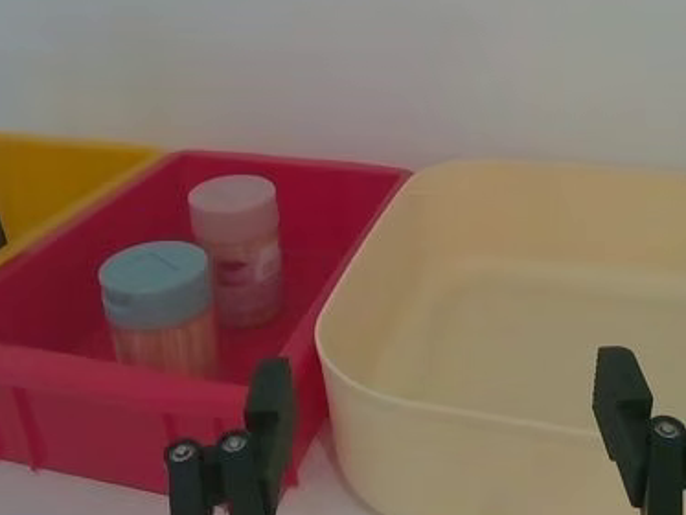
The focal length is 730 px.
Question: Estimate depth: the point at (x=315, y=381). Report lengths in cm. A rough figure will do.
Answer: About 32 cm

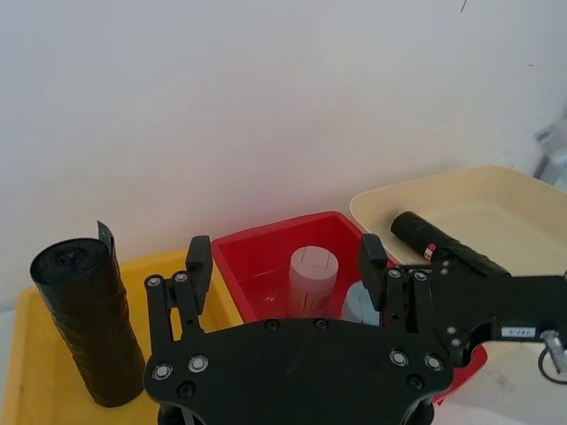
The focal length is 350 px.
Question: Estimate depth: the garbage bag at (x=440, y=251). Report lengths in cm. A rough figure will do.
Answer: About 44 cm

